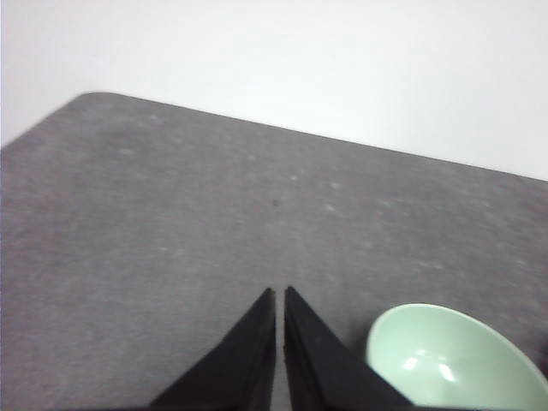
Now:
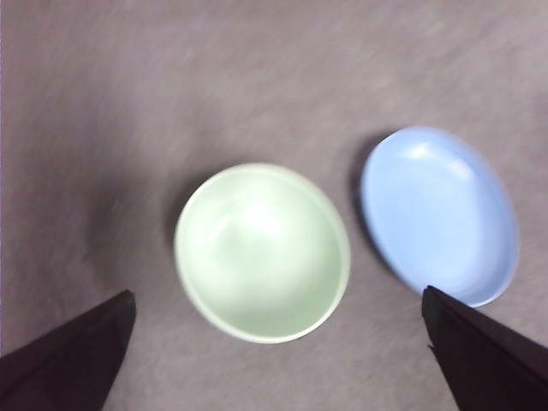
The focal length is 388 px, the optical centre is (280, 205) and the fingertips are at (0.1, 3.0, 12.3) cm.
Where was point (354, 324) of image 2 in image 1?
out of view
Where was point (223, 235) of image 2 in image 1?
[413, 376]
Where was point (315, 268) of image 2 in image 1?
out of view
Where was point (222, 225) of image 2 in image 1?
[410, 365]
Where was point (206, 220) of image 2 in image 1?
[395, 348]
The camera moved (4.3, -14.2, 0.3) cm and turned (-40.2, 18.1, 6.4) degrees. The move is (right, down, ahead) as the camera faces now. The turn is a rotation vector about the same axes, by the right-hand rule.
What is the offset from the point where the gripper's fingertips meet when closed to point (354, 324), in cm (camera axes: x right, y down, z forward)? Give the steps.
Match in image 1: out of view, so can't triangulate
Estimated depth ≈ 35.9 cm
Right of the camera = (x − centre x) × depth ÷ focal length = (354 − 280) × 35.9 ÷ 388 = 6.8 cm
Down from the camera = (y − centre y) × depth ÷ focal length = (324 − 205) × 35.9 ÷ 388 = 11.0 cm
Offset = (right, down, depth) − fingertips = (6.8, 11.0, 35.9) − (0.1, 3.0, 12.3) = (6.7, 8.0, 23.6) cm
Would the fingertips close on that exact spot? no
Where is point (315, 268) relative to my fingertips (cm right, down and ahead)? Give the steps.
Match in image 1: out of view, so can't triangulate
Estimated depth ≈ 33.0 cm
Right of the camera = (x − centre x) × depth ÷ focal length = (315 − 280) × 33.0 ÷ 388 = 3.0 cm
Down from the camera = (y − centre y) × depth ÷ focal length = (268 − 205) × 33.0 ÷ 388 = 5.4 cm
Offset = (right, down, depth) − fingertips = (3.0, 5.4, 33.0) − (0.1, 3.0, 12.3) = (2.9, 2.4, 20.7) cm
Would the fingertips close on that exact spot? no
